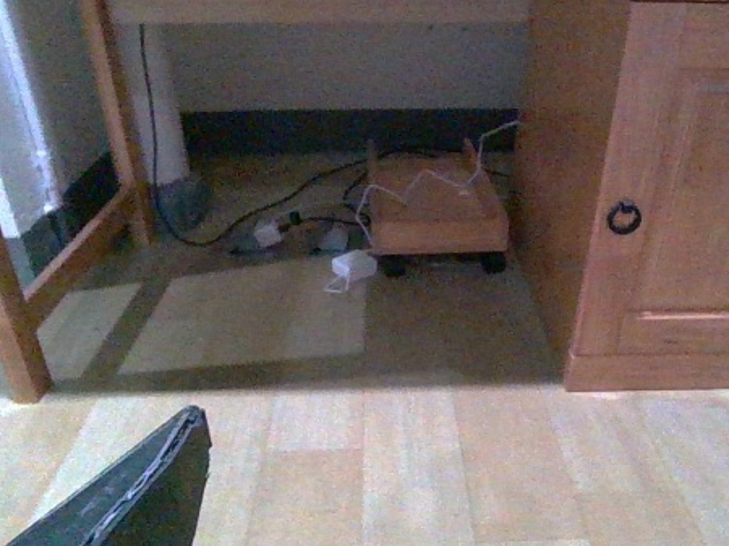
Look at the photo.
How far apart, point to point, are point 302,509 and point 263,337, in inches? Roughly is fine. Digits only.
14
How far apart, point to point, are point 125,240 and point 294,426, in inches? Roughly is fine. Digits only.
27
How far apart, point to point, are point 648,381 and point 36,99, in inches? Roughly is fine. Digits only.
43
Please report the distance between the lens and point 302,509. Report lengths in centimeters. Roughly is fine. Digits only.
77
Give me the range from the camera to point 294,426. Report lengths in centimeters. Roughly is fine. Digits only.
89
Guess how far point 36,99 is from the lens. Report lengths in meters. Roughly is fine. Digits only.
1.13
